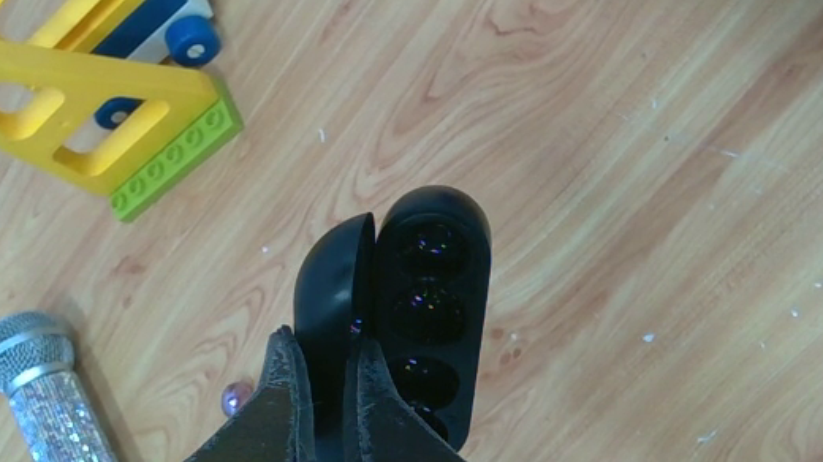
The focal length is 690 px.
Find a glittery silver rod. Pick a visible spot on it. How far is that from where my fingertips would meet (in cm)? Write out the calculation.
Where the fingertips would meet: at (333, 352), depth ≈ 14.9 cm
Glittery silver rod: at (49, 404), depth ≈ 37.6 cm
Forward = object depth - fingertip depth = 37.6 - 14.9 = 22.7 cm
Right of the fingertips ≈ -15.9 cm
Down from the fingertips ≈ 5.5 cm
Total distance = sqrt(forward^2 + right^2 + down^2) = sqrt(22.7^2 + (-15.9)^2 + 5.5^2) = 28.3 cm
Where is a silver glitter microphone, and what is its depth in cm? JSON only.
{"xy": [27, 340], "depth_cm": 38.1}
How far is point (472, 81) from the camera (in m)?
0.299
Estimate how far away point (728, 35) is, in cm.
24.8
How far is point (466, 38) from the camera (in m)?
0.301
